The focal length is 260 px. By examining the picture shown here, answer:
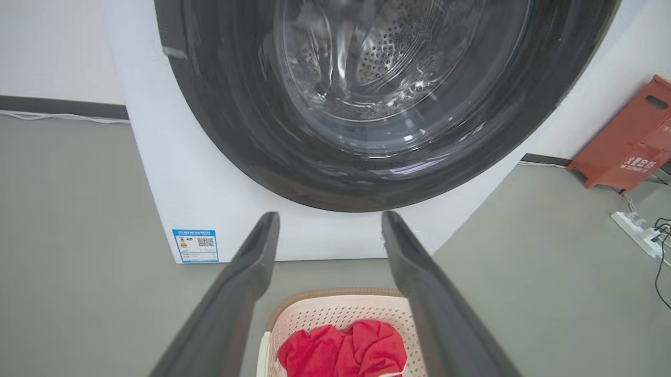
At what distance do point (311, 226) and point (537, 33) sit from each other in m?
0.42

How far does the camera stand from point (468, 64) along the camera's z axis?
35.2 cm

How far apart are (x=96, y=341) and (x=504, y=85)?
713 mm

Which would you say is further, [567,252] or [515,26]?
[567,252]

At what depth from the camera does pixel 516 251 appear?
26.93 inches

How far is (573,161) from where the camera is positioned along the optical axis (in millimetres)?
1081

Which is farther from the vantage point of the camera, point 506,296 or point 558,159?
point 558,159

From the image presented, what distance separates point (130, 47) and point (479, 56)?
1.323ft

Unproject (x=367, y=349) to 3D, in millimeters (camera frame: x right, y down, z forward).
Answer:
(53, 257, 384)

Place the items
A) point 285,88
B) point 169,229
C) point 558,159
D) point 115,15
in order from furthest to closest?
point 558,159, point 169,229, point 285,88, point 115,15

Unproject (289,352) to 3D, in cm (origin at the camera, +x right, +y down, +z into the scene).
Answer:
(-6.8, 26.9, 39.5)

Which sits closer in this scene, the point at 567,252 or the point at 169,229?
the point at 169,229

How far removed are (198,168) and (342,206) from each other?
207 millimetres

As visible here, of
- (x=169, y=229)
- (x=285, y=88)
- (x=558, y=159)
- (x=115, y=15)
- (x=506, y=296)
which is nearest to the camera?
(x=115, y=15)

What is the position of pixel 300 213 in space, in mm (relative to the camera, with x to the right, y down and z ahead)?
(-54, 55, 429)

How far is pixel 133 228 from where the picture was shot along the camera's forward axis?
51.4 cm

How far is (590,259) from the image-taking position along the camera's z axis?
715 mm

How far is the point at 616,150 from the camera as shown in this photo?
0.94m

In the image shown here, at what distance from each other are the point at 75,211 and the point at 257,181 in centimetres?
46.4

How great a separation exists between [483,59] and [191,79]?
0.36m

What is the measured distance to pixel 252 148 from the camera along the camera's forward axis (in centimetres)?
30.3

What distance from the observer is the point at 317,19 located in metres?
0.27

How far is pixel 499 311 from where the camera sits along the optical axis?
1.803 feet
